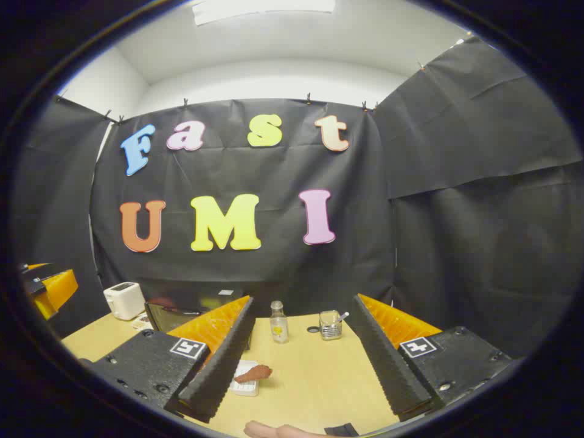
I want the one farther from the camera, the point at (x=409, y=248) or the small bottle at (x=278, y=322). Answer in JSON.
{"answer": "point at (x=409, y=248)"}
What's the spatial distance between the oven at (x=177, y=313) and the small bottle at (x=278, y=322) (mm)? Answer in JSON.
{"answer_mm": 364}
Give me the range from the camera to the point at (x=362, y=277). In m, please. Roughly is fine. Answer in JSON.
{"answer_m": 0.94}
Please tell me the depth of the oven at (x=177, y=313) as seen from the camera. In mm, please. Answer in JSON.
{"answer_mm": 520}
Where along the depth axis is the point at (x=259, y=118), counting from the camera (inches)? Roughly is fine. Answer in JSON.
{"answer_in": 39}
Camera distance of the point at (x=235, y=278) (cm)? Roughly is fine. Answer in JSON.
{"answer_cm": 89}
